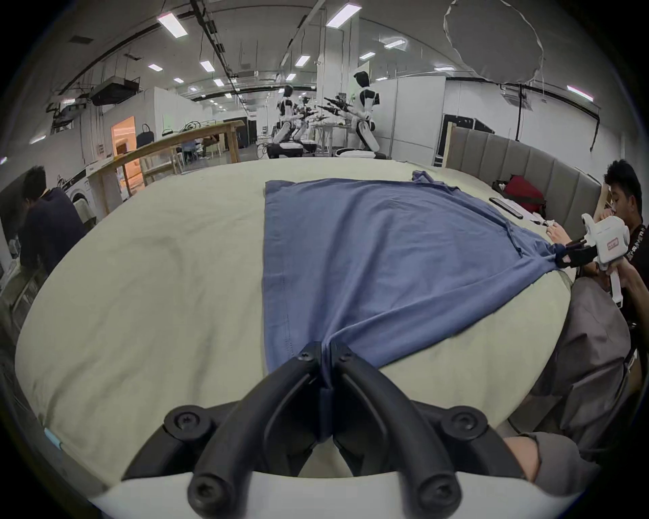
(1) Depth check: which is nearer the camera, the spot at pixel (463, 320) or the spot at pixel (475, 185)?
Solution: the spot at pixel (463, 320)
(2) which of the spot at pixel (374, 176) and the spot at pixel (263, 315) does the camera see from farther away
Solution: the spot at pixel (374, 176)
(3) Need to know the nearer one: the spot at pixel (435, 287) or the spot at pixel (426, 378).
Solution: the spot at pixel (426, 378)
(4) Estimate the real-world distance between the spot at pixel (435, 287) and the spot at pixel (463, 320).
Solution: 4.4 centimetres
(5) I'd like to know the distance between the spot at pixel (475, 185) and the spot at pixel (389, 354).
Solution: 107.2 centimetres
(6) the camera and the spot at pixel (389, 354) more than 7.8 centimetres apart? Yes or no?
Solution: yes
